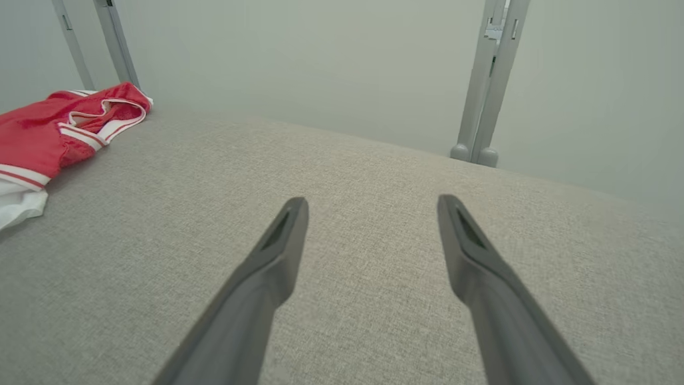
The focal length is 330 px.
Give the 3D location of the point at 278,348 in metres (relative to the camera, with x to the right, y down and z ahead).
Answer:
(-0.036, 0.089, 0.194)

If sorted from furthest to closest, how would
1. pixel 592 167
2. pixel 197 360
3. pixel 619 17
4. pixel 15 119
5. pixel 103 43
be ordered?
pixel 103 43, pixel 592 167, pixel 619 17, pixel 15 119, pixel 197 360

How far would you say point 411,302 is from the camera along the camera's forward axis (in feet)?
0.699

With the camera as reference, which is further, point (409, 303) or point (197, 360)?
point (409, 303)

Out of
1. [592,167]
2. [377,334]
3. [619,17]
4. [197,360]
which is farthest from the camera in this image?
[592,167]

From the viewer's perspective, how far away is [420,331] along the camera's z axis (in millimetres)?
197

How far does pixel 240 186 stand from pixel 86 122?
25.9cm

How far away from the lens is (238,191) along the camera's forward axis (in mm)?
315

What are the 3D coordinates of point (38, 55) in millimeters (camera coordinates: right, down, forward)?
(-696, -313, 745)

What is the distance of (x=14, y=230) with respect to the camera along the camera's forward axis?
0.277m

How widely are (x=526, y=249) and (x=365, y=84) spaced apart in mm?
538

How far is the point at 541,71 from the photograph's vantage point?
0.560 metres

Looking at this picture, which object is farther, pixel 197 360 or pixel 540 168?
pixel 540 168

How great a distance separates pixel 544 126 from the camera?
0.606m

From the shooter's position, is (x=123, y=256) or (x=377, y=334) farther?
(x=123, y=256)

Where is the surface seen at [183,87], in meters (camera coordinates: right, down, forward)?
(-0.433, -0.287, 0.903)

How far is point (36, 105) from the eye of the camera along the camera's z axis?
1.424 feet

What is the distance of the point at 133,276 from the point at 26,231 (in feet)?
0.408

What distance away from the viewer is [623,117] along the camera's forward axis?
1.774 feet

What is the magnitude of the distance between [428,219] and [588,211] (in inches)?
6.51

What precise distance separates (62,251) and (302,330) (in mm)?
201

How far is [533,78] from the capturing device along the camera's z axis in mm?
571

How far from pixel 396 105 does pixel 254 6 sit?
0.376 meters
